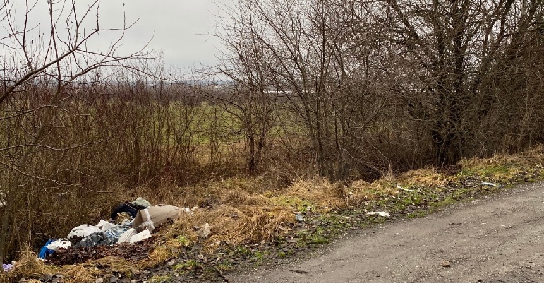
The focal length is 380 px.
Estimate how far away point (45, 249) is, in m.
5.33
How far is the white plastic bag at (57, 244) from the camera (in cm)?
553.1
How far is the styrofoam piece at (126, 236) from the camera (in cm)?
574.6
